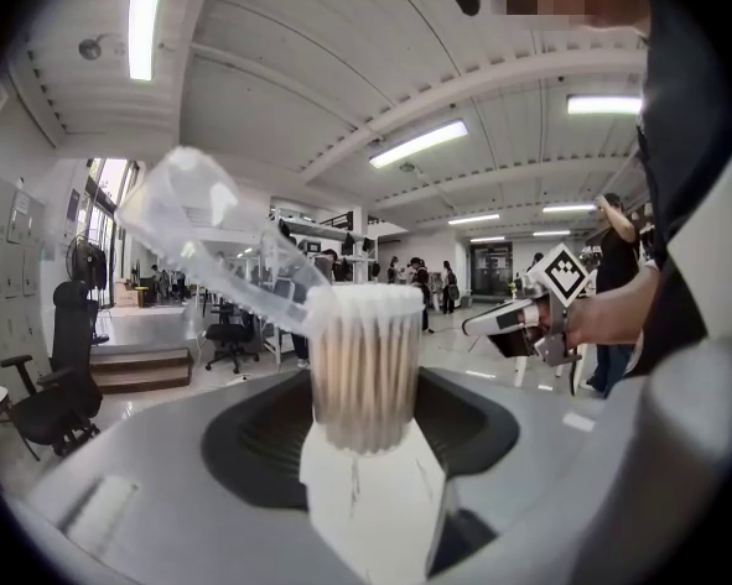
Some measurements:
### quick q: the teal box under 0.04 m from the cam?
I can't see the teal box here.

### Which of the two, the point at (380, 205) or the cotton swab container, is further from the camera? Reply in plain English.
Measured from the camera, the farther of the point at (380, 205) and the cotton swab container is the point at (380, 205).

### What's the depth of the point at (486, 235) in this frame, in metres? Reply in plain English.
Measured from the camera, the point at (486, 235) is 5.50 m away.

